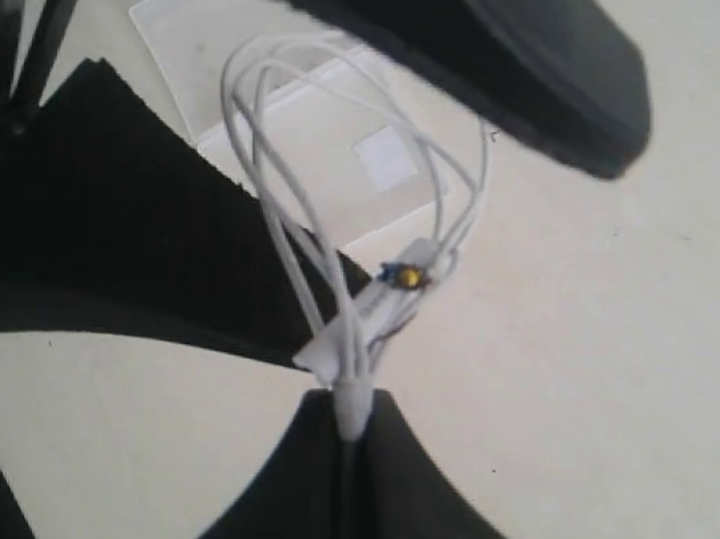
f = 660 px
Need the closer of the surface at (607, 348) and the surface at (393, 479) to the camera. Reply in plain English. The surface at (393, 479) is closer.
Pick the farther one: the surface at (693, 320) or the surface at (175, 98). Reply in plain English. The surface at (175, 98), by depth.
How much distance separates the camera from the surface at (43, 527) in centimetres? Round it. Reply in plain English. Around 35 centimeters.
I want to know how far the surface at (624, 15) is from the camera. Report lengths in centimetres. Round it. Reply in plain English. Its depth is about 35 centimeters.
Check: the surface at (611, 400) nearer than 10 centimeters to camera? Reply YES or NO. NO
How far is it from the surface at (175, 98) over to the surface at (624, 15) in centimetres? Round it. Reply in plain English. About 25 centimeters, straight-line.
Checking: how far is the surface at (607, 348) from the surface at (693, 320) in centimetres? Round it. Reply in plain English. 4 centimeters or so.
